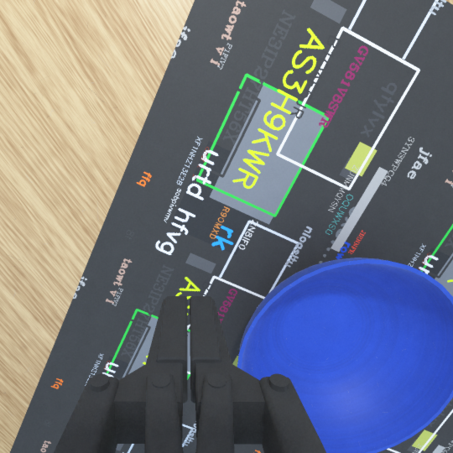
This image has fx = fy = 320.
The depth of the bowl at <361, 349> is 0.303m.
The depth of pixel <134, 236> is 0.278m.
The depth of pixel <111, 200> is 0.271m.
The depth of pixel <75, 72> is 0.246m.
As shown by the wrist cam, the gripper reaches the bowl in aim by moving down.
